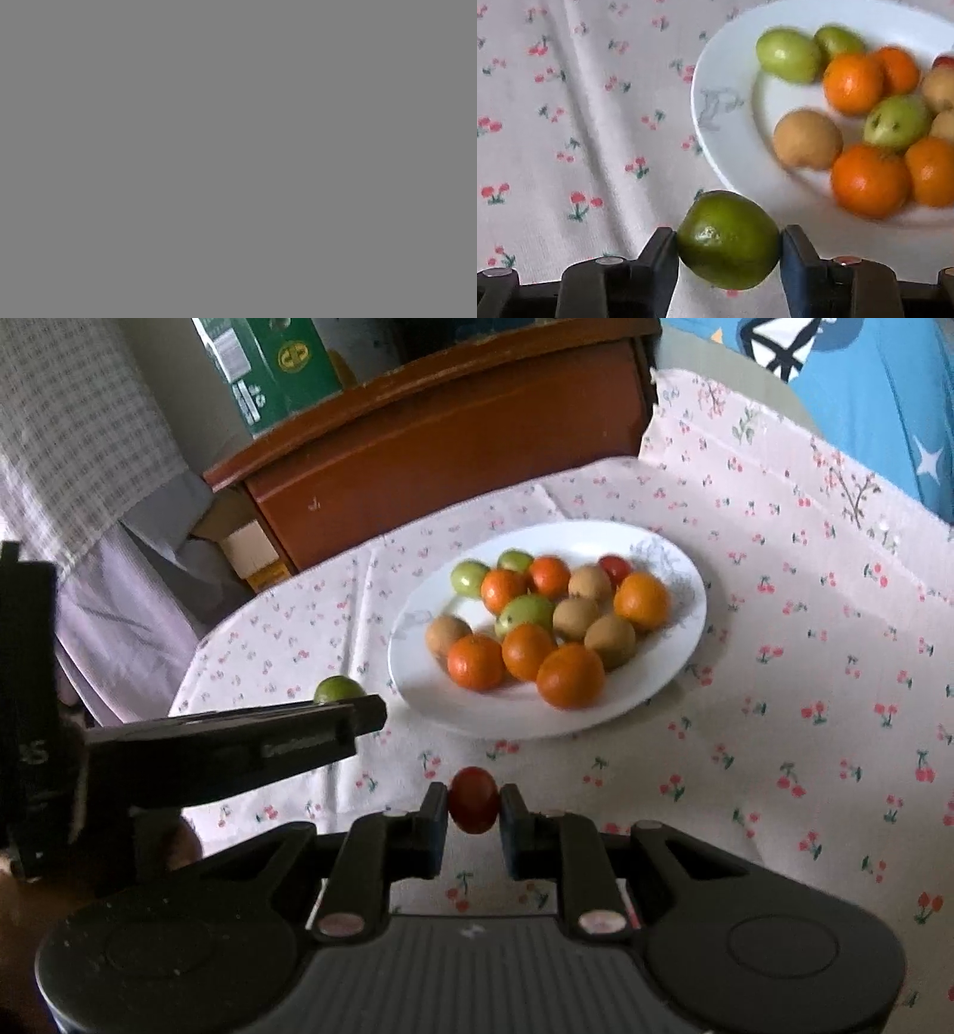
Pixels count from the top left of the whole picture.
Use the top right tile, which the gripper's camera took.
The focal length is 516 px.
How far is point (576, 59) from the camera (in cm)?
28.2
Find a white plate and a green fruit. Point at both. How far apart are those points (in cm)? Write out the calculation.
White plate: pixel (724, 113), depth: about 24.1 cm
Green fruit: pixel (728, 247), depth: about 13.7 cm
Difference across the image: about 3.7 cm
Depth difference = 24.1 - 13.7 = 10.4 cm
Total distance = sqrt(difference across the image^2 + depth difference^2) = sqrt(3.7^2 + 10.4^2) = 11.0 cm
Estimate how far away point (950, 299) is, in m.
0.085
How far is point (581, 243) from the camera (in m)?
0.199
